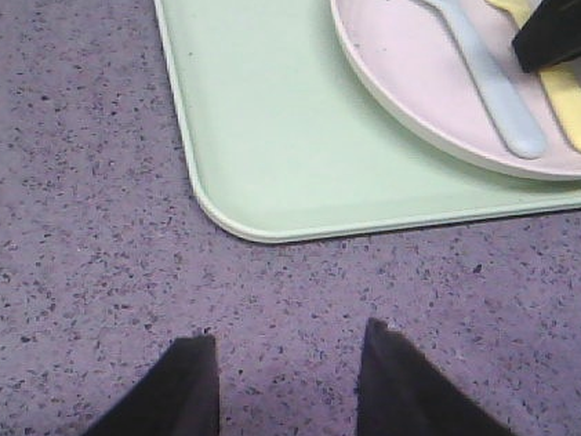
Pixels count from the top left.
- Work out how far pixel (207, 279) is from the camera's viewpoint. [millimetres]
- 280mm
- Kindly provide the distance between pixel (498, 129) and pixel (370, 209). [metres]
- 0.085m
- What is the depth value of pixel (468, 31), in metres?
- 0.380m
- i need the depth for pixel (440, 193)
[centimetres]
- 32.6cm
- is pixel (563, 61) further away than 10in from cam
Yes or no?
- Yes
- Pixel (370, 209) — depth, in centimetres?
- 31.3cm
